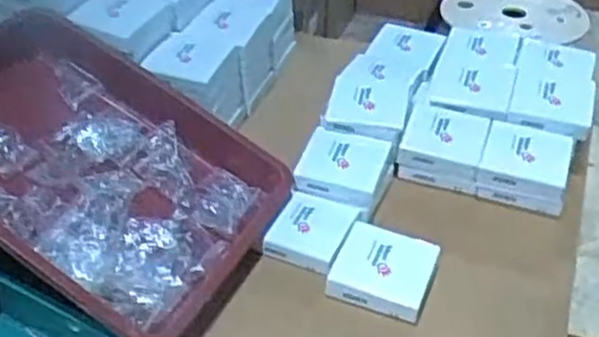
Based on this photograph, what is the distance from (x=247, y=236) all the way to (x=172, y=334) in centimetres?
14.3

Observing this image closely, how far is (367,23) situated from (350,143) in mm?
1688

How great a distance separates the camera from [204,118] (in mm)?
721

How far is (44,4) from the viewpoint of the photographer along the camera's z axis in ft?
2.435

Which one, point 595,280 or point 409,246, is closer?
point 409,246

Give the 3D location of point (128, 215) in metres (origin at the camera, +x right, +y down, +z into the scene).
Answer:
(-0.161, 0.044, 0.664)

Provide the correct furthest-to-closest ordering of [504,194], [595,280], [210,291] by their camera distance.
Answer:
[595,280] → [504,194] → [210,291]

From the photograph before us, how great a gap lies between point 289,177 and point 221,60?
0.154 metres

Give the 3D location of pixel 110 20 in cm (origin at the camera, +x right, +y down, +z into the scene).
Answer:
(-19.5, -15.3, 73.2)

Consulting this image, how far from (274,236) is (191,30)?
0.258 metres

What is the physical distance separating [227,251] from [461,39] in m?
0.432

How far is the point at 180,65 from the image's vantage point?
0.753 metres

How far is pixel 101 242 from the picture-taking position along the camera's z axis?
2.065 feet

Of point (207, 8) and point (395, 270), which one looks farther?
point (207, 8)

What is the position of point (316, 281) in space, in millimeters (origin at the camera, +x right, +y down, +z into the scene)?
(16, 106, 672)

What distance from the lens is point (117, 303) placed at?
0.608 metres

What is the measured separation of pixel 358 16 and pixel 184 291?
6.341ft

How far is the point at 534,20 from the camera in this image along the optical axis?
1765mm

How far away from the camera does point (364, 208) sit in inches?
28.47

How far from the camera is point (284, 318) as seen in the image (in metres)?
0.644

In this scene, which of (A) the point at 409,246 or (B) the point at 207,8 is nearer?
(A) the point at 409,246

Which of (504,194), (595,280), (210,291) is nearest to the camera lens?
(210,291)

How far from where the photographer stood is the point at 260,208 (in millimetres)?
725
